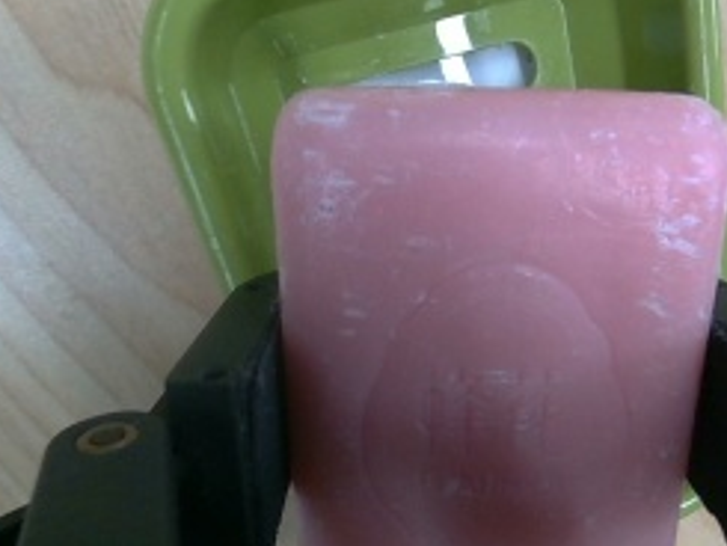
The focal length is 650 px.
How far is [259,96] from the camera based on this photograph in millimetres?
122

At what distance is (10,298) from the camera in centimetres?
14.6

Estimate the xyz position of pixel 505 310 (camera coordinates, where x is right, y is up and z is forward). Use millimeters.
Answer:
(17, -4, 73)

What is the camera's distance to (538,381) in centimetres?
7.5

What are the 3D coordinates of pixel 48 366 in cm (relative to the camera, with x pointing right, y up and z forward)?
(-6.9, -2.1, 15.1)

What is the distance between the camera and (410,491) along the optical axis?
3.21 inches

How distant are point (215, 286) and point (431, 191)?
85 millimetres

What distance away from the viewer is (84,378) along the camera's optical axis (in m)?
0.152

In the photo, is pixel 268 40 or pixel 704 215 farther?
pixel 268 40

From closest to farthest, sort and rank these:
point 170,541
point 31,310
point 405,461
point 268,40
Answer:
point 170,541
point 405,461
point 268,40
point 31,310

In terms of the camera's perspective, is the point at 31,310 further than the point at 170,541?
Yes

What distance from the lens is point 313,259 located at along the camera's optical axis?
0.077 m

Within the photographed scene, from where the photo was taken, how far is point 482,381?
0.076 metres

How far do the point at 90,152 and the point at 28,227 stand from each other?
0.021 m

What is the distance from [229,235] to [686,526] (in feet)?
0.517

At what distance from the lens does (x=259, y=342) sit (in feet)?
0.260

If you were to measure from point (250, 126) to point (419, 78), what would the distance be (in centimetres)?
3.5

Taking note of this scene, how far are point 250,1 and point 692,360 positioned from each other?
8.4cm

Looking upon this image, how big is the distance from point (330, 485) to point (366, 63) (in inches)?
3.16

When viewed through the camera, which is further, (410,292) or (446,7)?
(446,7)

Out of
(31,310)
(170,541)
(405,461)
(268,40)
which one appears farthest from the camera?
(31,310)

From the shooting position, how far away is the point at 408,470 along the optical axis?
81 mm

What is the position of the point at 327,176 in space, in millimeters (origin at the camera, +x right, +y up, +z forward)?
(-4, 11, 74)
